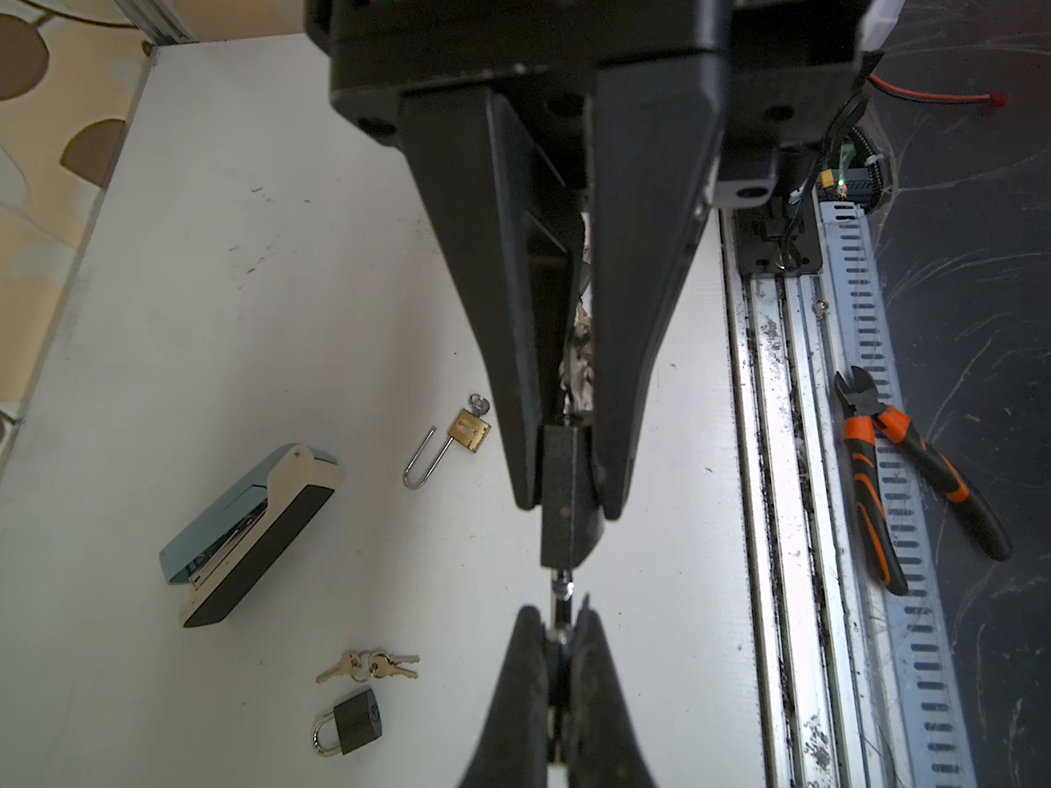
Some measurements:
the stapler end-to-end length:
14.5 cm
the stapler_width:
6.7 cm
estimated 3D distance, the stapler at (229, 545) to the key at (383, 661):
15.6 cm
